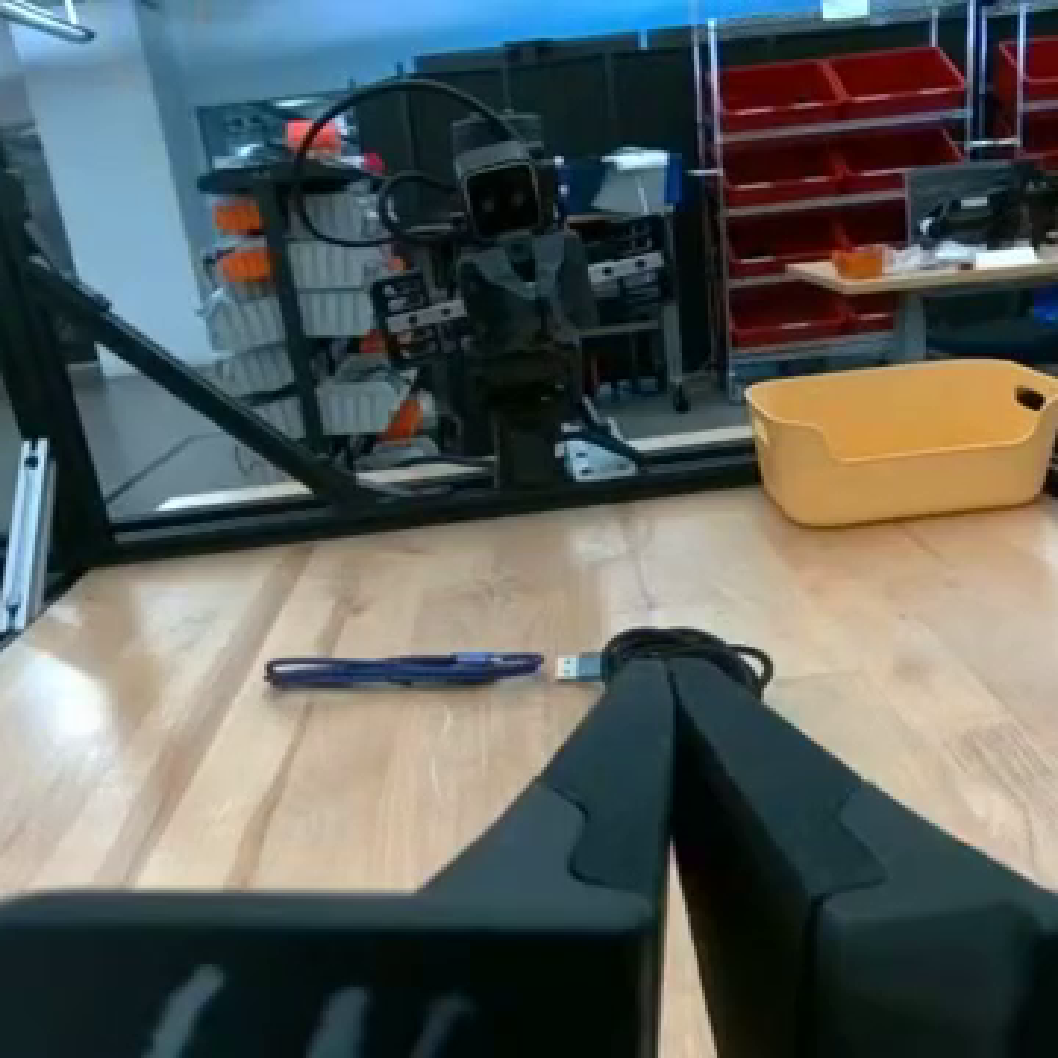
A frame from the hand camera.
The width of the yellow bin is 19.1 centimeters.
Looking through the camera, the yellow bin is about 72.3 centimeters away.
